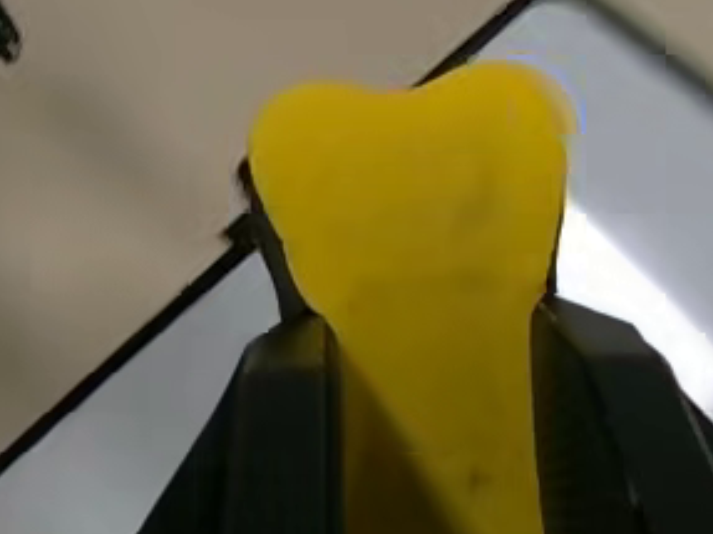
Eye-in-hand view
From the surface at (x=329, y=232) to the yellow eraser at (x=418, y=242) it is nine millimetres.
From the surface at (x=488, y=157) to the surface at (x=540, y=480) it is thirty-four millimetres.
The camera is separated from the yellow eraser at (x=418, y=242) by one hundred three millimetres.
The photo places the surface at (x=329, y=232) at a depth of one hundred three millimetres.
In this image, the depth of the surface at (x=689, y=435) is roughly seventy-three millimetres.
The surface at (x=78, y=214) lies at roughly three hundred eighteen millimetres from the camera.
Judging by eye, the surface at (x=488, y=157) is one hundred six millimetres from the camera.
